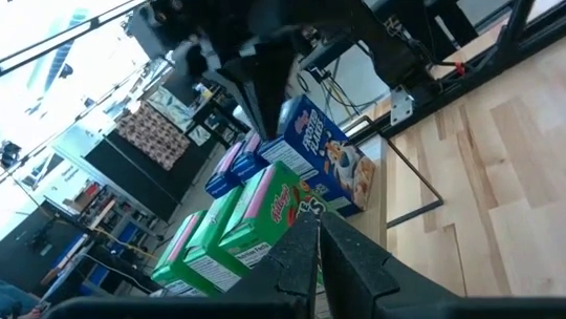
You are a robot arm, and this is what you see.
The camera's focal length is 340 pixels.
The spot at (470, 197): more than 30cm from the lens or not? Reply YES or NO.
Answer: YES.
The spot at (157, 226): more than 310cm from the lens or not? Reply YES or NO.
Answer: YES.
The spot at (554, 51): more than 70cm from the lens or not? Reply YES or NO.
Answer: NO.
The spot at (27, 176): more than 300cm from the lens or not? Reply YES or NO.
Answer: YES.
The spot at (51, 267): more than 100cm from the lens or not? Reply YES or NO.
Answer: YES.
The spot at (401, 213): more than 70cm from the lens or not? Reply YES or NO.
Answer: NO.
